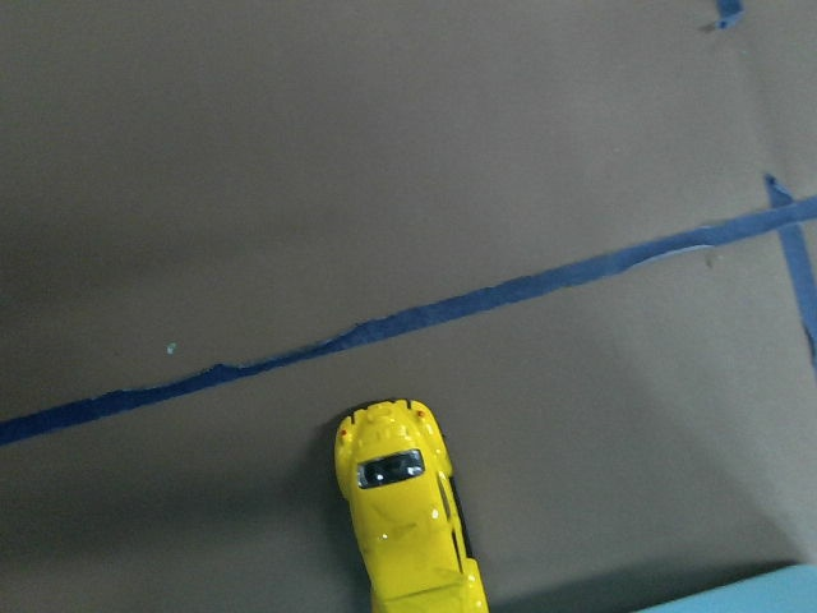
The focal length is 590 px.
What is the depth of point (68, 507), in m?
0.260
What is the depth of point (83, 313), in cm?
25.6
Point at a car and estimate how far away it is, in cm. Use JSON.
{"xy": [392, 462], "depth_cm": 22.7}
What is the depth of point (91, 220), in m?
0.253
